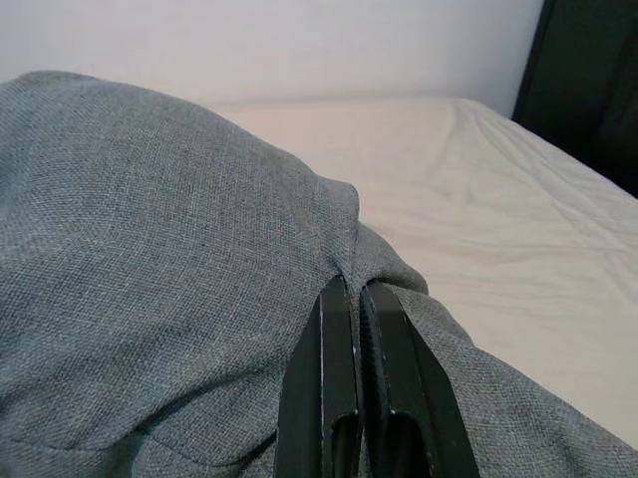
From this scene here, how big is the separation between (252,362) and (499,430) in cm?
6.0

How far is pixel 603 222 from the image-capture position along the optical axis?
52.1 cm

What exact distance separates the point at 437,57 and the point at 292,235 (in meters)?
0.901

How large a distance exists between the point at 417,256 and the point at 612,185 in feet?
1.172

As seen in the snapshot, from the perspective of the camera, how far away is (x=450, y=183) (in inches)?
23.94

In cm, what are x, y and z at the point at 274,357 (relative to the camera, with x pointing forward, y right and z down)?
(9.7, -1.0, 2.9)

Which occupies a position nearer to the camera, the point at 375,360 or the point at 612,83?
the point at 375,360

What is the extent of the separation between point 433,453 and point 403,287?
0.065 meters

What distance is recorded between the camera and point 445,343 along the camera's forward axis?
111 millimetres

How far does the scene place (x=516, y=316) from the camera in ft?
1.294

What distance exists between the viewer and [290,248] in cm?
11.6

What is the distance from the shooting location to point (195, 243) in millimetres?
107

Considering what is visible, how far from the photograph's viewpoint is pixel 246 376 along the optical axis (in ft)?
0.310

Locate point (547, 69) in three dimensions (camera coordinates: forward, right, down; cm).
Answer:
(83.7, 48.0, -34.7)

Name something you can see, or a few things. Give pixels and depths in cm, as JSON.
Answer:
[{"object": "pillow", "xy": [150, 259], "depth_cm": 10.0}]

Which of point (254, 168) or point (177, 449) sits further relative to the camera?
point (254, 168)

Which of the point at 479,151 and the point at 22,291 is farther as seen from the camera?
the point at 479,151

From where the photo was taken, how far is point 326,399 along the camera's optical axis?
0.071 meters
